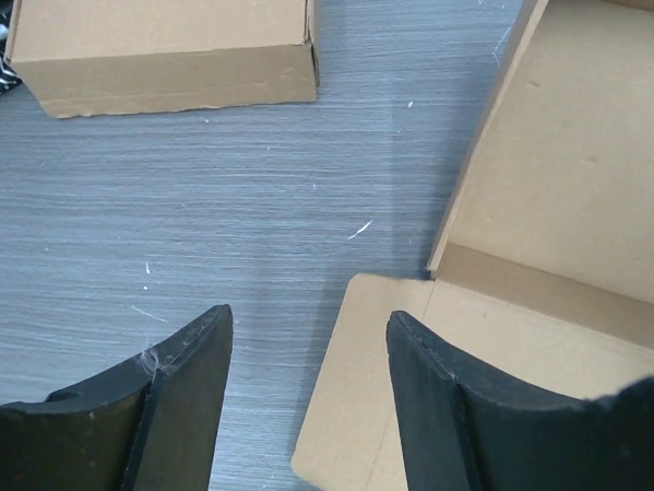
Along the tool axis, the box at pixel x=91, y=57 sits beyond the tool tip by 0.27 m.
Horizontally, the box at pixel x=91, y=57 is offset from the gripper to the left.
